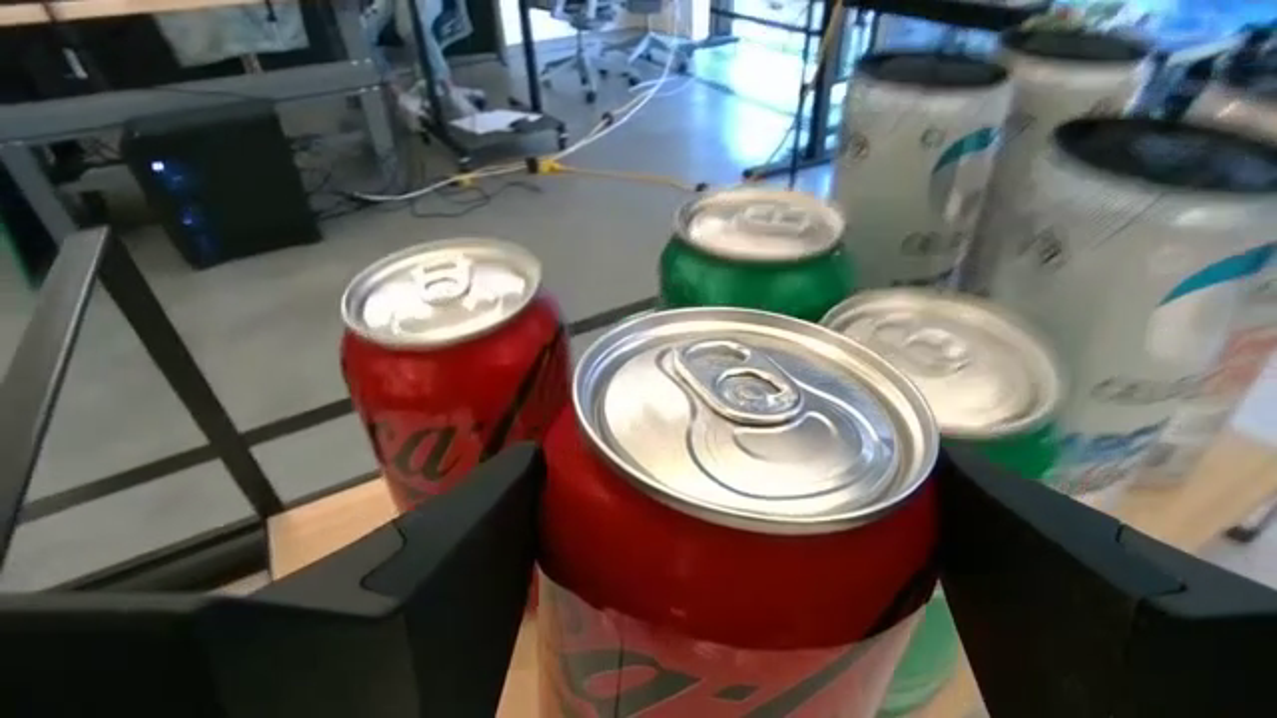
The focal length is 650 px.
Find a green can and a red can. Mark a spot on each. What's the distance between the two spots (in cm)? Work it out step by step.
Green can: pixel (972, 356), depth ≈ 15.9 cm
Red can: pixel (453, 342), depth ≈ 16.2 cm
Difference across the image ≈ 12.9 cm
Depth difference = 16.2 − 15.9 = 0.3 cm
Straight-line distance = √(difference across the image² + depth difference²) = √(12.9² + 0.3²) = 12.9 cm
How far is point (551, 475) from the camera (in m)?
0.093
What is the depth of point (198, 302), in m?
2.025
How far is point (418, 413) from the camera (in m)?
0.165
